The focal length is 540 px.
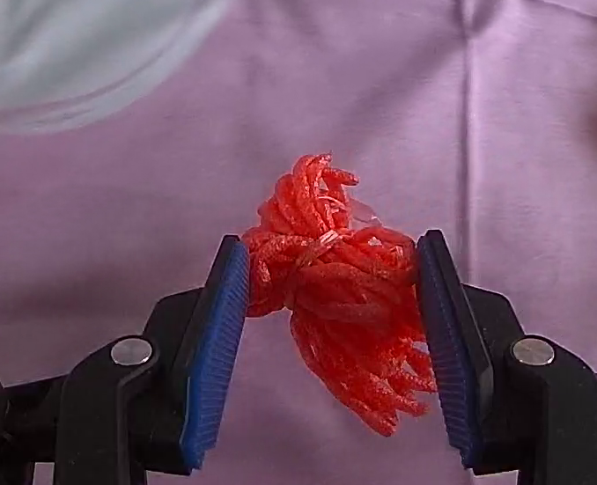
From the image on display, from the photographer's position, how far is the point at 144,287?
0.610 feet

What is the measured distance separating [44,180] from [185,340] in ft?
0.424

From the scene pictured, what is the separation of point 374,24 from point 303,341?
14.2 centimetres

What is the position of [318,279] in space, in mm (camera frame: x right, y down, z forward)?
(5, 9, 134)

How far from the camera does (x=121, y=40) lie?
20.0 centimetres

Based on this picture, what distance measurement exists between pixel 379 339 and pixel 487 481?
0.324 feet

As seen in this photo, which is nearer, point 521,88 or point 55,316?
point 55,316

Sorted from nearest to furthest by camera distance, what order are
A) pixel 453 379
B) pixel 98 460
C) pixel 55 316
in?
pixel 98 460
pixel 453 379
pixel 55 316

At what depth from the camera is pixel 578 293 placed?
8.09 inches

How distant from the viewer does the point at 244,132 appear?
0.658ft

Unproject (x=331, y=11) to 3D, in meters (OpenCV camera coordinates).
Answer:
(0.014, -0.097, 0.214)

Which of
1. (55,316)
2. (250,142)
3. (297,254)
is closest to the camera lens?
(297,254)

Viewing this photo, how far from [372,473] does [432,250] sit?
0.106 meters

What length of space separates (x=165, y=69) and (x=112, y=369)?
0.494 ft

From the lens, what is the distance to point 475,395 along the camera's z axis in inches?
3.05

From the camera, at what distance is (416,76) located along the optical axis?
0.213m

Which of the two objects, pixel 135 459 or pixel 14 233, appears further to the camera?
pixel 14 233

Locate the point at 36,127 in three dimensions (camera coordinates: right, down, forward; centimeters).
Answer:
(-10.2, -4.0, 18.9)

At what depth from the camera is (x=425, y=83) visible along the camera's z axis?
0.213 m

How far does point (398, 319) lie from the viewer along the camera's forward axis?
13.1cm

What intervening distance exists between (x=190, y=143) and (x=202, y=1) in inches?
2.52

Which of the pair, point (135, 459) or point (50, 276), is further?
point (50, 276)

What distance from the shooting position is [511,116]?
0.708ft
